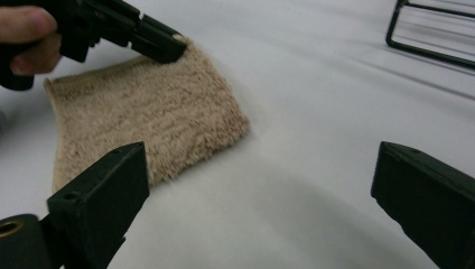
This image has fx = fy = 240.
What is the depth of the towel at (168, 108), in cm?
16.8
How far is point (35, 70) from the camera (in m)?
0.190
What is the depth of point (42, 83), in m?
0.254
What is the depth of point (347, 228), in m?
0.122
